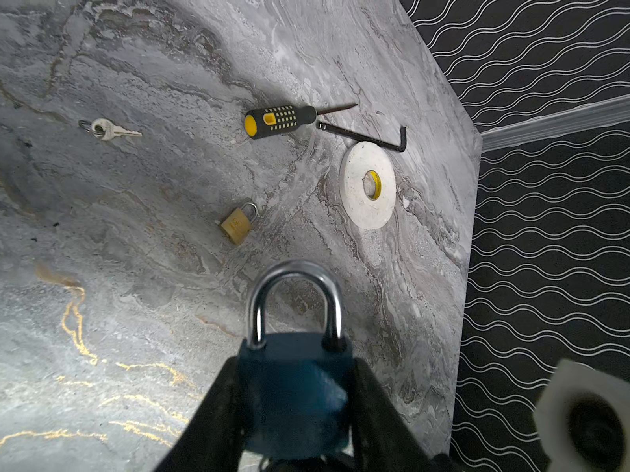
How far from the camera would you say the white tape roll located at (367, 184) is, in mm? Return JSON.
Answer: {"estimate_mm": 389}
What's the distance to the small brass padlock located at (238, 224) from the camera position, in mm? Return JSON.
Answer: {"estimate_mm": 246}
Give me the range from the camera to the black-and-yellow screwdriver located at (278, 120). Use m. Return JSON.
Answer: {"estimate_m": 0.255}
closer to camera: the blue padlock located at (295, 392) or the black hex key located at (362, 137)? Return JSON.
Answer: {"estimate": "blue padlock"}
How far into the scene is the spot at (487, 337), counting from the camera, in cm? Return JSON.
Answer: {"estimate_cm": 61.6}
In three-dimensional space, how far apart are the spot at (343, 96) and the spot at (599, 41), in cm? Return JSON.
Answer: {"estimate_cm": 50.9}
